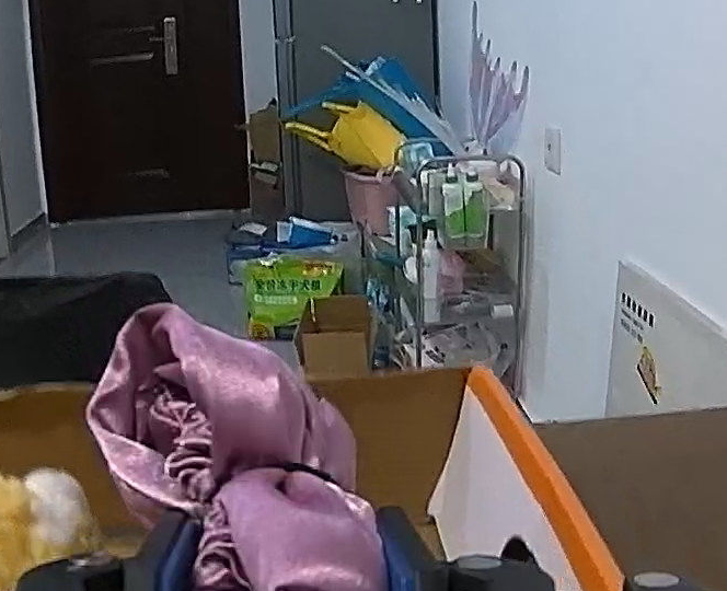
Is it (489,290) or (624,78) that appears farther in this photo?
(489,290)

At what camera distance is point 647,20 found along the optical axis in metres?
1.160

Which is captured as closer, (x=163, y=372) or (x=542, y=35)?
(x=163, y=372)

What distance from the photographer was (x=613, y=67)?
4.291 feet

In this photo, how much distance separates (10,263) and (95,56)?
4.248 ft

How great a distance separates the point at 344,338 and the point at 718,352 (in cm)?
111.4

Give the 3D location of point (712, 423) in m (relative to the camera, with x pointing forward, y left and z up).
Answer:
(0.411, -0.190, -0.067)

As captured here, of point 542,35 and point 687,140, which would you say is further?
point 542,35

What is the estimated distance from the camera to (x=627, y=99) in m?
1.266

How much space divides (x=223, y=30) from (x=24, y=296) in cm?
353.1

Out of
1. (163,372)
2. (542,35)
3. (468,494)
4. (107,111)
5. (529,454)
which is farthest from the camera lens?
(107,111)

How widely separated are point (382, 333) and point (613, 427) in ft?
5.997

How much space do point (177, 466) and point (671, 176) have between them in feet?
3.692

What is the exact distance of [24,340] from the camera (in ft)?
3.447

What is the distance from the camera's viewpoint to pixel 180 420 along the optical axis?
0.494 ft

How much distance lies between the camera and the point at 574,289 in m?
1.588

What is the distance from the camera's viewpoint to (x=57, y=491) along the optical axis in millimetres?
172

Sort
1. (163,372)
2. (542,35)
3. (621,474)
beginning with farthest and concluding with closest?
(542,35), (621,474), (163,372)

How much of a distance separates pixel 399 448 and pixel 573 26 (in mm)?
1348

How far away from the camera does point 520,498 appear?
0.243 meters

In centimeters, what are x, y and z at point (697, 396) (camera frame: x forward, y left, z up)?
(105.3, -46.3, -13.4)

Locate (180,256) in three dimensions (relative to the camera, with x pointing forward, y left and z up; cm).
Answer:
(382.8, 87.2, 18.9)

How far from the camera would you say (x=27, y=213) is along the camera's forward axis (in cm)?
422.5
